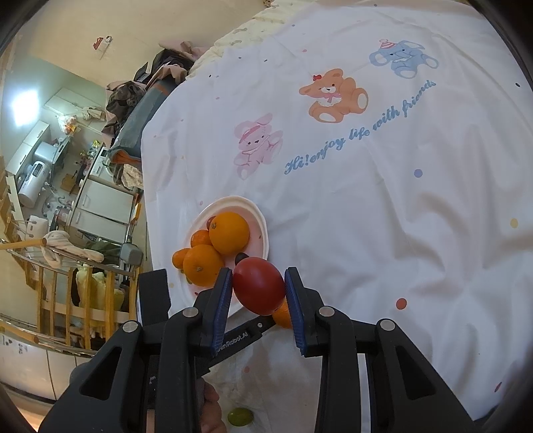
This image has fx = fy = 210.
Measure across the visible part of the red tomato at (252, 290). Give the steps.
True size: about 3.0 cm
Edges: (240, 303), (276, 267)
Apparent size = sqrt((276 - 240)^2 + (303 - 267)^2) = 51 px
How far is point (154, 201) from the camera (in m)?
0.489
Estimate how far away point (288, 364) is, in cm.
19.0
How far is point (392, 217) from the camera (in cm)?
17.9
